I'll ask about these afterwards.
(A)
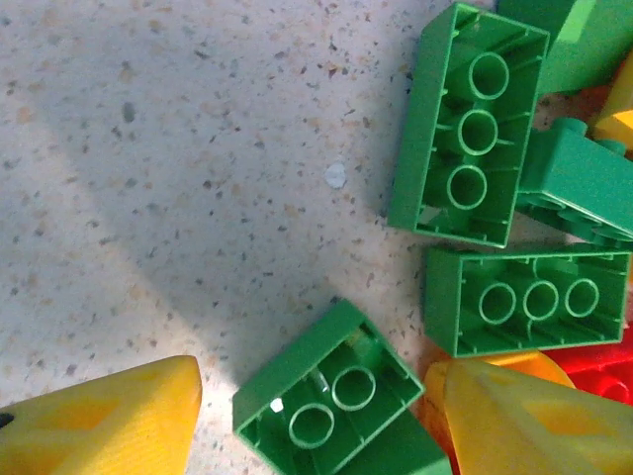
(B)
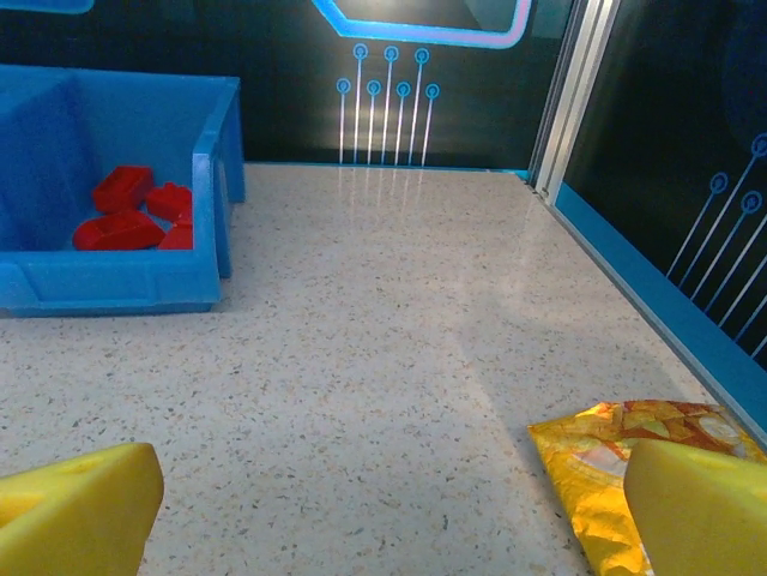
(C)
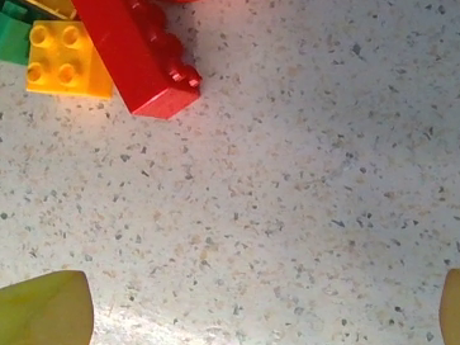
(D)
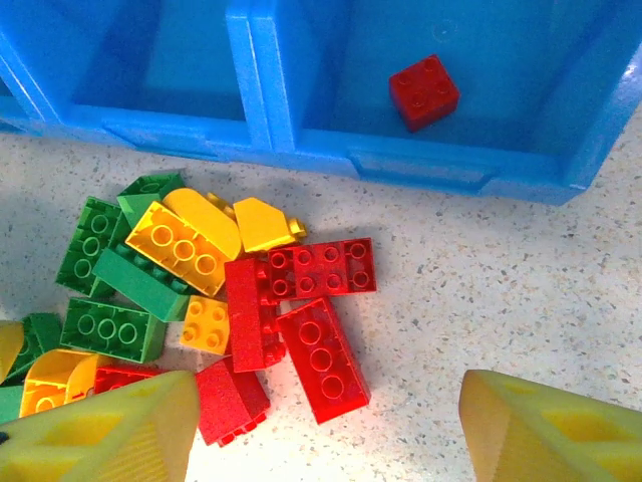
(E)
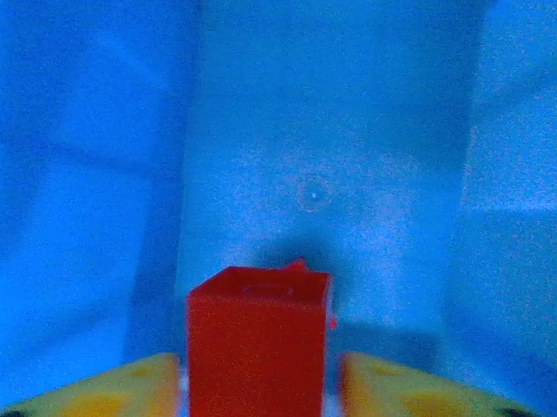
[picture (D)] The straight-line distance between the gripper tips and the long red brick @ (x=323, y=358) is 5 inches.
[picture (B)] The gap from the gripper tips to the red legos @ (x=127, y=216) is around 15 inches.
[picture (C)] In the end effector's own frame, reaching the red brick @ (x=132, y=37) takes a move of 2 inches left, 1 inch up and 4 inches forward.
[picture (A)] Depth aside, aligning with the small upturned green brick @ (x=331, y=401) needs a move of 0 inches right and 1 inch down.
